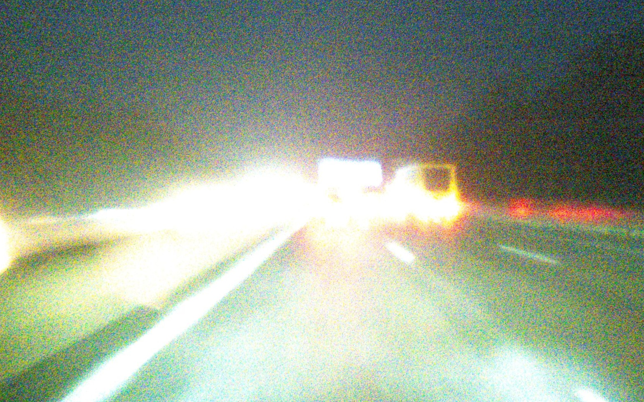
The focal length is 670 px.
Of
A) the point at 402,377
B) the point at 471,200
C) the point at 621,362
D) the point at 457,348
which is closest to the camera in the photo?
the point at 402,377

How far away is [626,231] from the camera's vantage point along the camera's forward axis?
29.1 m

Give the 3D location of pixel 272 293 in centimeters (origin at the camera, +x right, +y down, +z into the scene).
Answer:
(-78, 139, 1054)

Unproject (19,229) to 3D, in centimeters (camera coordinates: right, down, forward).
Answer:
(-1487, 133, 3350)

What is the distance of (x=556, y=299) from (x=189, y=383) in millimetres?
6464

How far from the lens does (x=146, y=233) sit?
10799mm

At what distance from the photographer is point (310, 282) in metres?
11.8

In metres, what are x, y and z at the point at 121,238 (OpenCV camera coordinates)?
(-2.85, 0.51, 9.59)

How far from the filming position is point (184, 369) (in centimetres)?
594

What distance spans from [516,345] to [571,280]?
20.6 feet

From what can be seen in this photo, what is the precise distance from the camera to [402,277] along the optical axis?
1261 centimetres

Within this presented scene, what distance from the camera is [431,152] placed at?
47.5 meters

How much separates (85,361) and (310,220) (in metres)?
22.4

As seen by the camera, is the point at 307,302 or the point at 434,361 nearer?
the point at 434,361

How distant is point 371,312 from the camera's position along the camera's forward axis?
8.86 metres

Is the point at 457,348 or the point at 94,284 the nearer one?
the point at 457,348

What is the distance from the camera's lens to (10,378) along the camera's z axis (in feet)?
18.3

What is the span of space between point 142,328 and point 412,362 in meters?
3.27

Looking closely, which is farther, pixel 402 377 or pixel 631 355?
pixel 631 355

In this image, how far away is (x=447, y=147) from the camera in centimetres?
4760

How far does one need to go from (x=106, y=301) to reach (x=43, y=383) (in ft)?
9.37

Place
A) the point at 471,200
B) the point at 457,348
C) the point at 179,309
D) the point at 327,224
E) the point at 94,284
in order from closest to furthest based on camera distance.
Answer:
the point at 457,348 < the point at 94,284 < the point at 179,309 < the point at 327,224 < the point at 471,200

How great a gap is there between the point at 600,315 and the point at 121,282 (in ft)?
21.1
